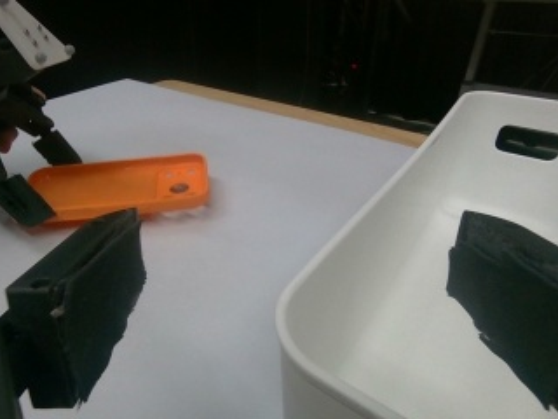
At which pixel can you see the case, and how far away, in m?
[115,185], 0.323 m

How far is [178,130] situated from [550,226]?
384mm

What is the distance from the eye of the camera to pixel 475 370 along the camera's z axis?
0.20 meters

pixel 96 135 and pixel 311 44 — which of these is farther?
pixel 311 44

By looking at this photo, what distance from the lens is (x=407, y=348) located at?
20.6 cm

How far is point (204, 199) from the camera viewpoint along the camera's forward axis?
0.30 meters

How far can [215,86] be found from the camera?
64.34 inches

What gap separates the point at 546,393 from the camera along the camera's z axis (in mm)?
71

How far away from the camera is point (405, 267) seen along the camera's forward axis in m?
0.25

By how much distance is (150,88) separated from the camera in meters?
0.60

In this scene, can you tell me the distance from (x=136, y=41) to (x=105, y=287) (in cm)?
153.0

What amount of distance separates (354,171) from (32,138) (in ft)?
1.23

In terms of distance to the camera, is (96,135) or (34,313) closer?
(34,313)

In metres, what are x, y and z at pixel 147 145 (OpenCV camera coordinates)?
(-0.150, -0.072, 0.423)

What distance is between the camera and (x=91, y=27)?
1.20 metres

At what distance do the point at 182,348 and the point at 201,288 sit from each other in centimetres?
4.5

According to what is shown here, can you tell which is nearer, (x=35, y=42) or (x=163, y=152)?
(x=35, y=42)

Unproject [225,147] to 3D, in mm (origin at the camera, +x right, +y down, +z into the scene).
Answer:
(-60, -69, 420)
